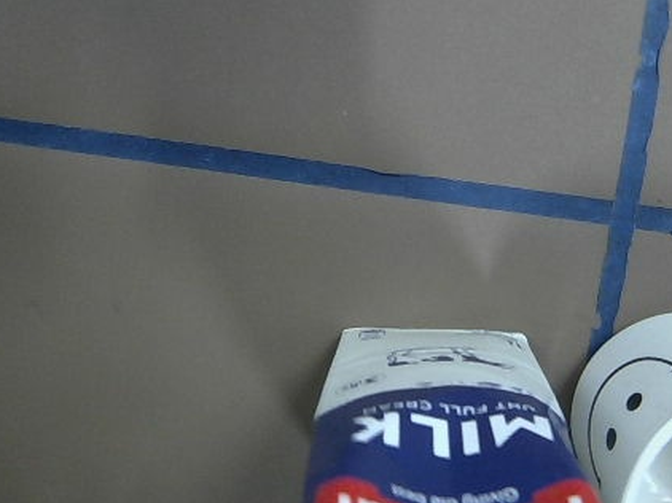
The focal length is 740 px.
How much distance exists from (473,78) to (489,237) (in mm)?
63

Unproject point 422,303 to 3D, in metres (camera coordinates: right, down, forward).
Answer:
(0.035, 0.021, 0.299)

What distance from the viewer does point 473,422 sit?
0.211m

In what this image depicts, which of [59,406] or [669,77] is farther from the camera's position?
[59,406]

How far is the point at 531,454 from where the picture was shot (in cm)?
19.8

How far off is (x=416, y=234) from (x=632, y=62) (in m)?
0.106

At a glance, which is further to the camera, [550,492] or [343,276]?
[343,276]

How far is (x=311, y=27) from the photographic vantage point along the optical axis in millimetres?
282

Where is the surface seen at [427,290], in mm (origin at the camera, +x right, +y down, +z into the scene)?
(37, 16, 298)

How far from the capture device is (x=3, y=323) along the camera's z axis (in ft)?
1.039

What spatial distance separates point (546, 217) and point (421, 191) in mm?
51

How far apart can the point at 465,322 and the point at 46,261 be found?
0.563 feet

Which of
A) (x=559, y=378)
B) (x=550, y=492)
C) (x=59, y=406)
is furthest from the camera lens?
(x=59, y=406)

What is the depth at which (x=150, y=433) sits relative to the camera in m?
0.320

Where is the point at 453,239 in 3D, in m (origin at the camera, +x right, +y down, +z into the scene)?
(0.047, -0.005, 0.293)

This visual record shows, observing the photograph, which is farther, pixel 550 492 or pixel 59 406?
pixel 59 406

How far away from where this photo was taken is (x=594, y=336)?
29.5 centimetres

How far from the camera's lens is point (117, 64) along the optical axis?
0.958 feet

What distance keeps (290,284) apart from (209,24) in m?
0.106

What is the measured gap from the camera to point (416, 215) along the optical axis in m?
0.292

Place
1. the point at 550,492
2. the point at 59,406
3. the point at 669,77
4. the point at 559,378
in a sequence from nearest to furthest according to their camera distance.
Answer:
the point at 550,492
the point at 669,77
the point at 559,378
the point at 59,406

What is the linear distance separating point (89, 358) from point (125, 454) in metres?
0.044

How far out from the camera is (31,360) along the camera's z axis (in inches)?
12.55
